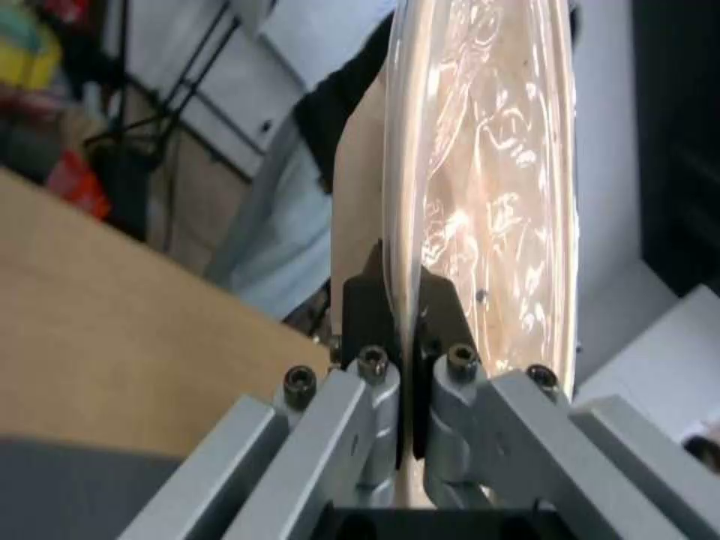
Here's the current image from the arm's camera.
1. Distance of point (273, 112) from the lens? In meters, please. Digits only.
2.88
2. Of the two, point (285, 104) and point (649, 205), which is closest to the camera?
point (285, 104)
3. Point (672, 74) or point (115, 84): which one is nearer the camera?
point (115, 84)
